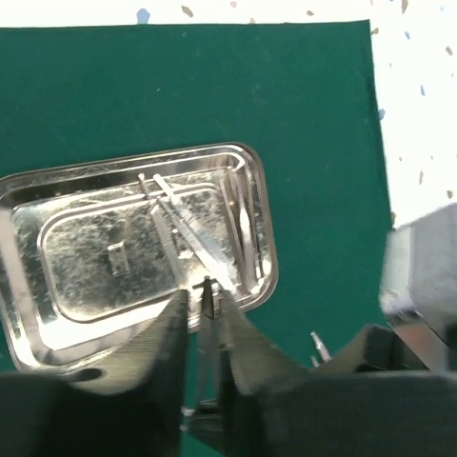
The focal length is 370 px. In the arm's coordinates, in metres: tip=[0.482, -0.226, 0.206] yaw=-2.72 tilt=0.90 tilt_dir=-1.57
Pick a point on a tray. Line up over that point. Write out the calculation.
Tray: pixel (89, 245)
Spot straight below the gripper: (110, 250)
Offset right in the image ≈ -0.018 m
Offset up in the image ≈ 0.005 m
Image right, in the arm's axes = (cos(yaw), sin(yaw)) = (cos(-2.72), sin(-2.72)) = (-0.912, -0.409)
Image up, in the arm's axes = (-sin(yaw), cos(yaw)) = (0.409, -0.912)
Move = offset right × image right + offset up × image up = -0.018 × (-0.912, -0.409) + 0.005 × (0.409, -0.912) = (0.018, 0.003) m
Goal = tip + move = (0.482, -0.226) + (0.018, 0.003) = (0.500, -0.223) m
Distance to move = √(0.018² + 0.003²) = 0.018 m
Lined up before moving (within 0.02 m)? 0.018 < 0.02, so yes
